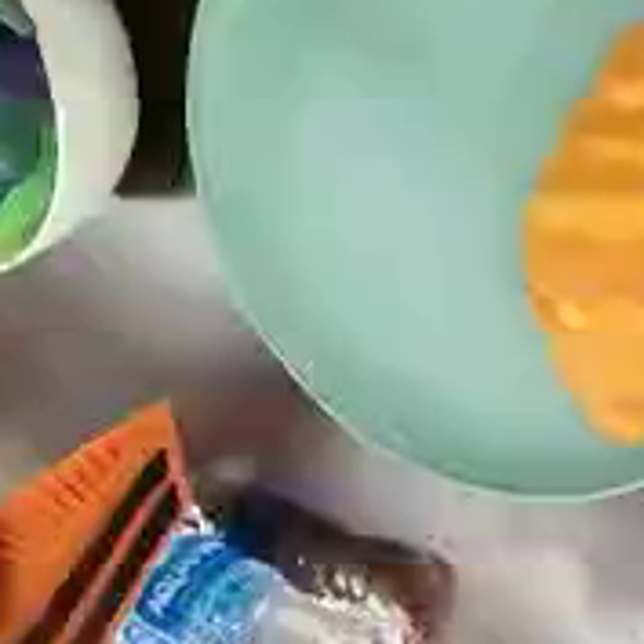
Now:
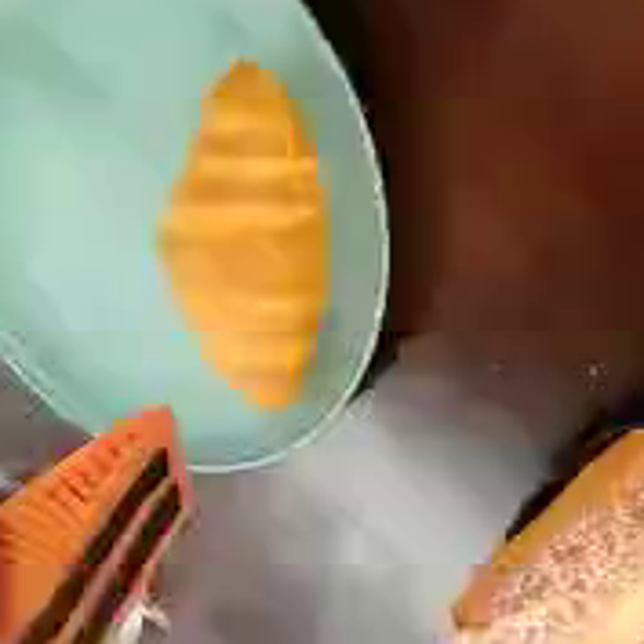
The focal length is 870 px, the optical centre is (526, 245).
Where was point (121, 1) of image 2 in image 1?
out of view
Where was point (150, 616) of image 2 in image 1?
out of view
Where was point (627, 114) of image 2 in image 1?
out of view
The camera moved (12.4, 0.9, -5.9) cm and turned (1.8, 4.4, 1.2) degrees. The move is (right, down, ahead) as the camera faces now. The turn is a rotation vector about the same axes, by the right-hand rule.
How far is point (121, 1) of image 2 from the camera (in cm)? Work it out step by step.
Match in image 1: out of view, so can't triangulate
Estimated depth ≈ 35.5 cm
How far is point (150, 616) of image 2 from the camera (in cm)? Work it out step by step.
Match in image 1: out of view, so can't triangulate
Estimated depth ≈ 46.9 cm
